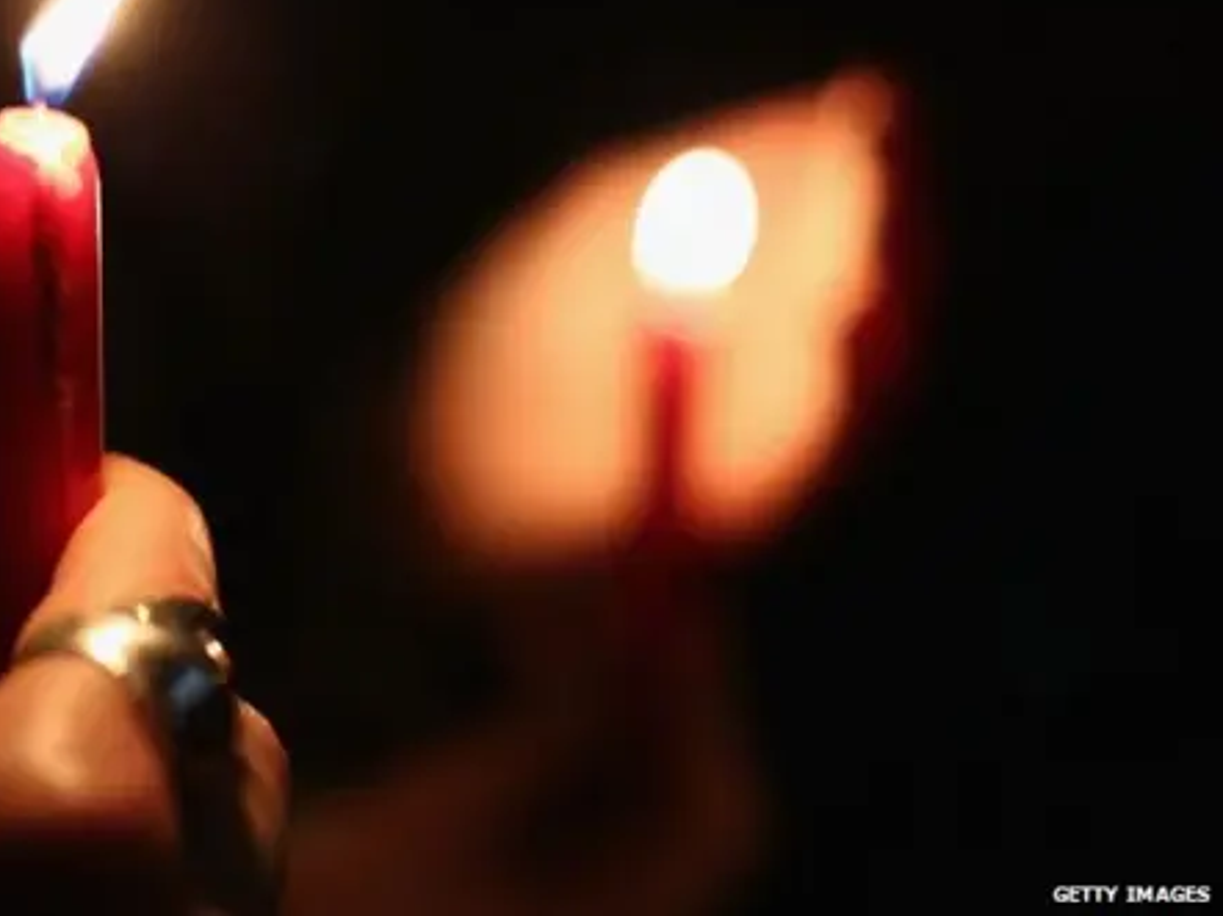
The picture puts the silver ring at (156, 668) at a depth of 0.455 meters.
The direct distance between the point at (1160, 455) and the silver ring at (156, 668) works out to 0.259 meters.
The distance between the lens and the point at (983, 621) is 0.640 meters.
